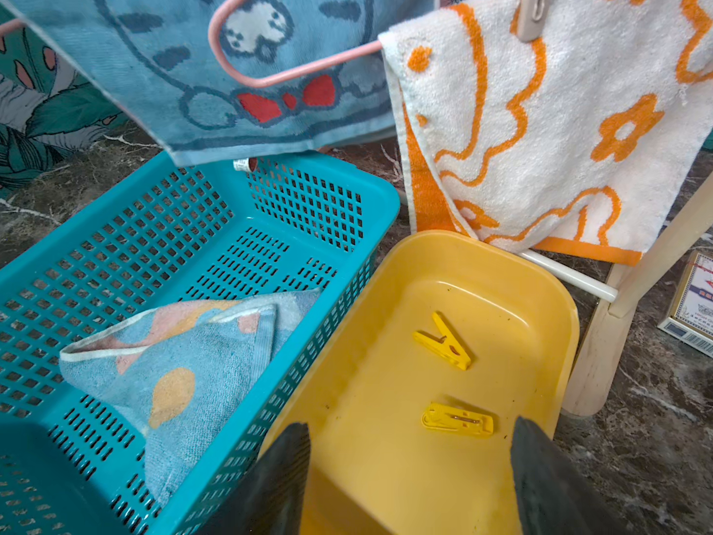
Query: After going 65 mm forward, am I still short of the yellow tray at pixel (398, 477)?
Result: yes
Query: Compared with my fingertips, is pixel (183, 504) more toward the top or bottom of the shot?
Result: bottom
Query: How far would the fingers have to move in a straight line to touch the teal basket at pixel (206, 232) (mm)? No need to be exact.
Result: 374
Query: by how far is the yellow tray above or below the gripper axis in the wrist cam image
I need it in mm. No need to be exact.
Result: 170 down
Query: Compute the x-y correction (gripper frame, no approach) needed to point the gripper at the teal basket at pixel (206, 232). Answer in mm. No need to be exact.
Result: 234 left, then 65 down
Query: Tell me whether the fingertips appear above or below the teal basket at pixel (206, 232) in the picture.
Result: below
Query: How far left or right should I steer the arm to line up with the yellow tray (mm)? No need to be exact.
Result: 7 left
